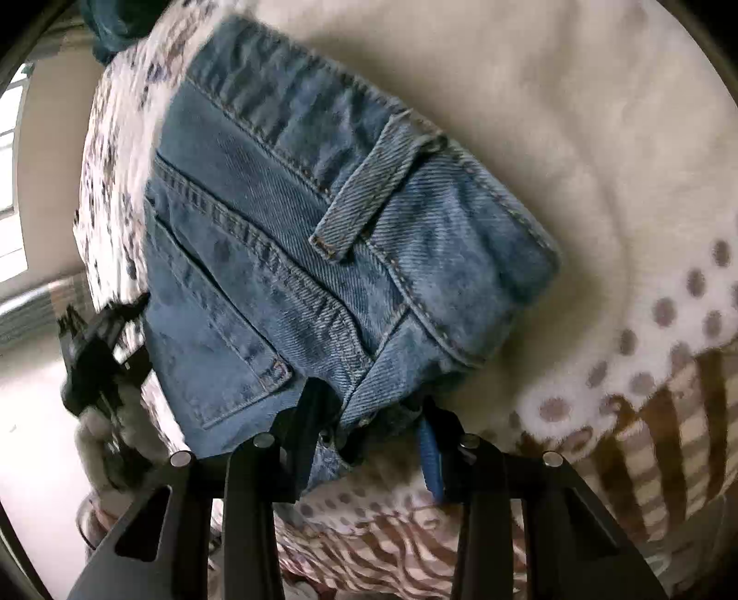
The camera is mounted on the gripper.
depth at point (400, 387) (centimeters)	8.4
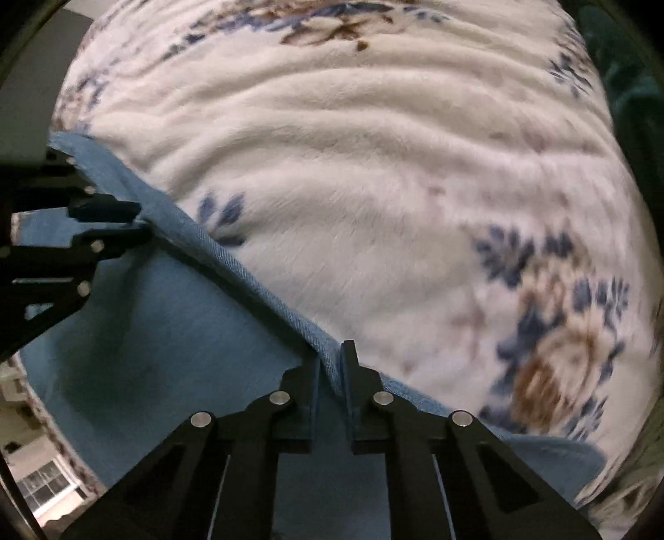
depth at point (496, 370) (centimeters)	11.6
